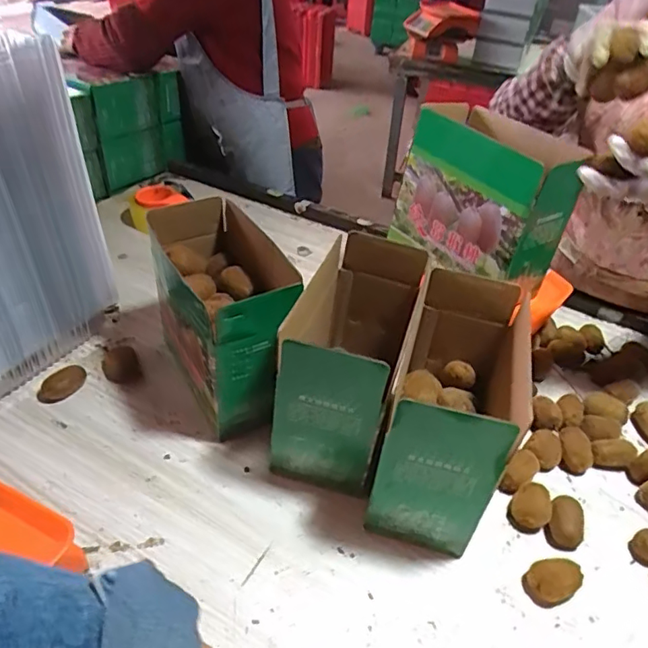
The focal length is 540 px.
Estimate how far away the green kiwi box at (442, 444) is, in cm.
64.9
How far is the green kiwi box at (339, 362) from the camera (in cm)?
68.6
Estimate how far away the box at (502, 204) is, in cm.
76.9
